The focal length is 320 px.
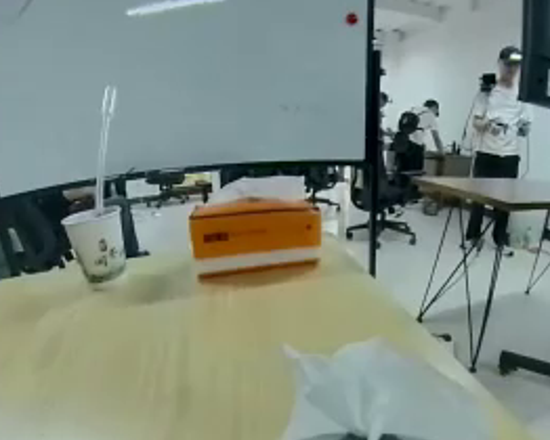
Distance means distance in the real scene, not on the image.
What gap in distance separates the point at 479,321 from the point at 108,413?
5.411 ft

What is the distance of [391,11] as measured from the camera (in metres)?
3.84

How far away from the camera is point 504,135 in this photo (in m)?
1.84

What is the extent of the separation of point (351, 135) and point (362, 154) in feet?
0.20

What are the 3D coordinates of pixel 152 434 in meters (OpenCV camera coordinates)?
(-0.086, 0.129, 0.177)

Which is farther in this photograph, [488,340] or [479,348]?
[488,340]

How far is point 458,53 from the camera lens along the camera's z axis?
136.20 inches

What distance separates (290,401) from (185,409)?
0.235 ft

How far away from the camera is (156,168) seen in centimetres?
92.5

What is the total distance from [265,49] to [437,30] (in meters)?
4.30

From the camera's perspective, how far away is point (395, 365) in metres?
0.10

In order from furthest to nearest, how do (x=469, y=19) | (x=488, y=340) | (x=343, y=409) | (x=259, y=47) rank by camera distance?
(x=469, y=19) → (x=488, y=340) → (x=259, y=47) → (x=343, y=409)

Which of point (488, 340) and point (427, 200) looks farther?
point (427, 200)

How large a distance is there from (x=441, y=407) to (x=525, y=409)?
1.19 metres

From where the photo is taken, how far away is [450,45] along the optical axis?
11.763 ft

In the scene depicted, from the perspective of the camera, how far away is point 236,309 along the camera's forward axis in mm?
319

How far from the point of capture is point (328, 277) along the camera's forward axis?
1.209 feet

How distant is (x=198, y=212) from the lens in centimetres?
39.3

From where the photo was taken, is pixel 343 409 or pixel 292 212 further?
pixel 292 212

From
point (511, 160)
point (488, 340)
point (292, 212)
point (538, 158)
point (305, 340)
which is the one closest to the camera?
point (305, 340)

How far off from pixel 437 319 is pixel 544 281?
1.03 metres

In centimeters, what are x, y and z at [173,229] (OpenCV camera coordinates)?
(-102.4, 7.9, 330.4)

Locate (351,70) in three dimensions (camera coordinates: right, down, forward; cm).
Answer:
(18.9, -41.8, 83.7)
